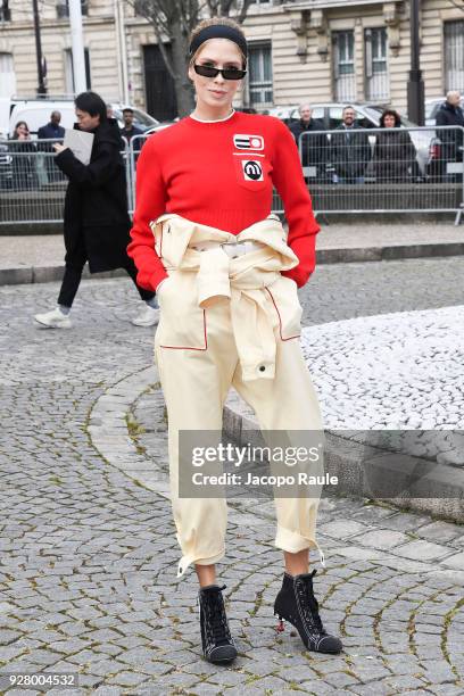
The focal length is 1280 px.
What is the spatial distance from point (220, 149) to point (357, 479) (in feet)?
6.92

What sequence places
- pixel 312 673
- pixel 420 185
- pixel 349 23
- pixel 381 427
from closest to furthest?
pixel 312 673 → pixel 381 427 → pixel 420 185 → pixel 349 23

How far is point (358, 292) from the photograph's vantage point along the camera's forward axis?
1152 centimetres

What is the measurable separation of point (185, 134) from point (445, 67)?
40.1 meters

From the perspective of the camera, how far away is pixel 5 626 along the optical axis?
406cm

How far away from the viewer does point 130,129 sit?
22.2 metres

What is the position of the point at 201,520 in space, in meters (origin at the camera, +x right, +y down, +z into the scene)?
(-0.09, 0.50, 3.72)

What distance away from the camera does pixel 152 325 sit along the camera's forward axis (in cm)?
998

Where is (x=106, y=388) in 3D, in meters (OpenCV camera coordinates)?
(-0.78, 0.25, 7.88)

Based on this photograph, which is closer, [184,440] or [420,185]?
[184,440]

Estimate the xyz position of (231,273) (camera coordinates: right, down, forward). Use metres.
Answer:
(0.00, -0.22, 3.69)

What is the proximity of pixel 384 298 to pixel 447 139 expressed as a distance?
17.3 feet

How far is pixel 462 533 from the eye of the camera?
4883mm

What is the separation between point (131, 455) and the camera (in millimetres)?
6383

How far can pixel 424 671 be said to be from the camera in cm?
359

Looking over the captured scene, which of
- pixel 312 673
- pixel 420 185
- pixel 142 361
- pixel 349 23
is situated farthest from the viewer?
pixel 349 23

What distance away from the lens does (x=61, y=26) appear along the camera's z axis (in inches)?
1949

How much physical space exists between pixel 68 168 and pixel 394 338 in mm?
3133

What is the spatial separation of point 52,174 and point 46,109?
37.7 ft

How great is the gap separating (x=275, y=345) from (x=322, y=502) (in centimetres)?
188

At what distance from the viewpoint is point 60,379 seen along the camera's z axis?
26.9ft

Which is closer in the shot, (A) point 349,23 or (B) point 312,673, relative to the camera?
(B) point 312,673
